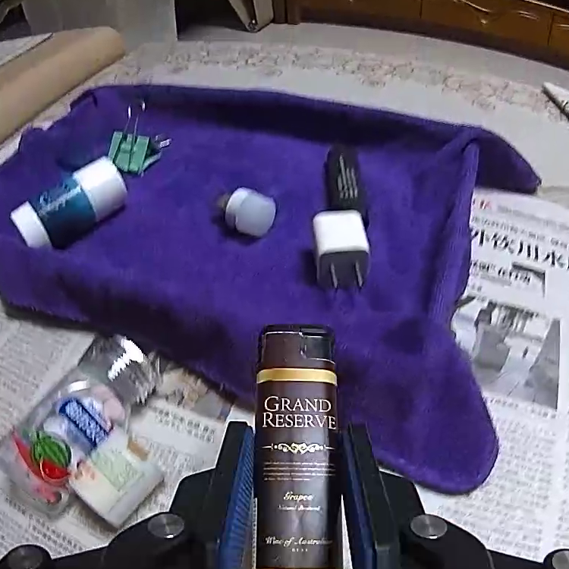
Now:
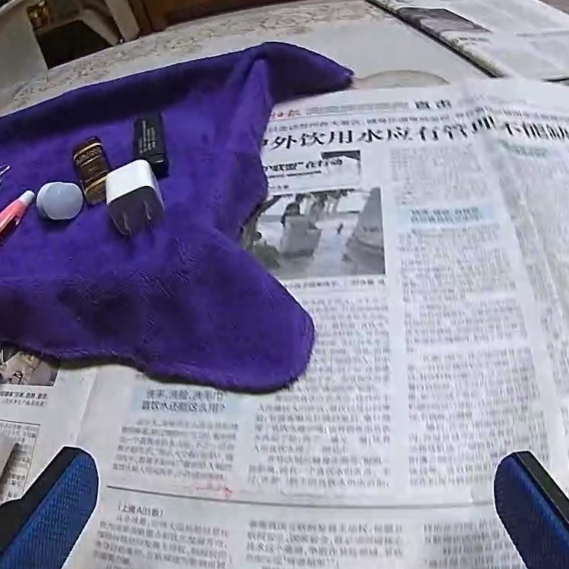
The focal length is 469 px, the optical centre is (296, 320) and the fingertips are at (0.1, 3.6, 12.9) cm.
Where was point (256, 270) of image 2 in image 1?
[471, 381]
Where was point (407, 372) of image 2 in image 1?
[560, 506]
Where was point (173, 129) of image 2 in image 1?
[372, 179]
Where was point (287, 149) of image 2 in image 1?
[480, 246]
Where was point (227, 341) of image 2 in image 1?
[428, 438]
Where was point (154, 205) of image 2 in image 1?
[363, 269]
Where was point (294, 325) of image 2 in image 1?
[487, 440]
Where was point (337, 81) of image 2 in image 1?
[527, 186]
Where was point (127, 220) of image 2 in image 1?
[334, 274]
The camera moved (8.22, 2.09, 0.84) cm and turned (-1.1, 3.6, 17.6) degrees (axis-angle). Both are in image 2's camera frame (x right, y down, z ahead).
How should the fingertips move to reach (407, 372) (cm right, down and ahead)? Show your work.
Same point in image 1: (560, 506)
Lens distortion: too large to triangulate
Depth by eye ≈ 17.1 cm
Right of the camera ≈ 4.2 cm
Down from the camera ≈ 2.0 cm
Offset = (right, down, depth) - fingertips = (4.2, 2.0, 17.1) - (0.1, 3.6, 12.9) = (4.1, -1.6, 4.2) cm
Would the fingertips close on that exact spot? no
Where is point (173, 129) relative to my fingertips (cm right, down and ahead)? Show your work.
Same point in image 1: (372, 179)
Lens distortion: too large to triangulate
Depth by eye ≈ 29.5 cm
Right of the camera ≈ -8.4 cm
Down from the camera ≈ -13.1 cm
Offset = (right, down, depth) - fingertips = (-8.4, -13.1, 29.5) - (0.1, 3.6, 12.9) = (-8.5, -16.7, 16.6) cm
Would the fingertips close on that exact spot? no
